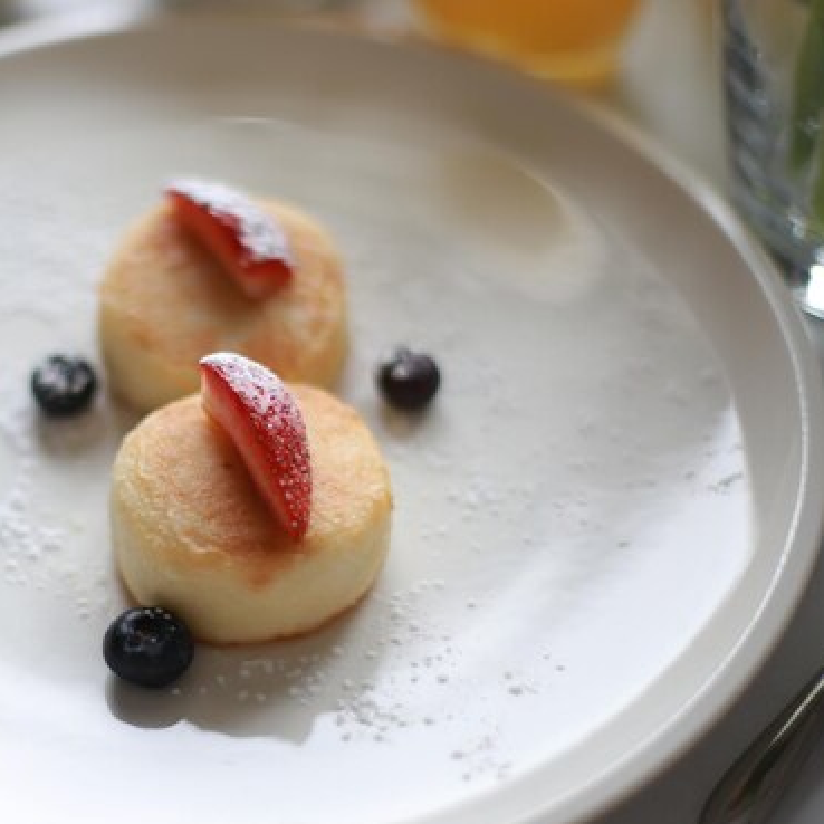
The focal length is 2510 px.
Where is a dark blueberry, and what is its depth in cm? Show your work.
Location: (148, 646)
Endpoints: (106, 642), (193, 653)
Size in pixels = √((193 − 106)² + (653 − 642)²) = 88 px
Real size ≈ 1.7 cm
Distance = focal length × real size ÷ size in pixels = 2510 × 1.7 ÷ 88 = 48.5 cm
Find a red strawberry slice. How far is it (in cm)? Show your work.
Location: (262, 434)
Endpoints: (222, 353), (307, 530)
Size in pixels = √((307 − 222)² + (530 − 353)²) = 196 px
Real size ≈ 3.9 cm
Distance = focal length × real size ÷ size in pixels = 2510 × 3.9 ÷ 196 = 49.9 cm
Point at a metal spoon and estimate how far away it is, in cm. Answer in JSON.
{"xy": [771, 762], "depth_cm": 47.1}
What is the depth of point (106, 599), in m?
0.520
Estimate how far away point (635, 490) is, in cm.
53.3
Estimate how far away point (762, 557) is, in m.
0.498
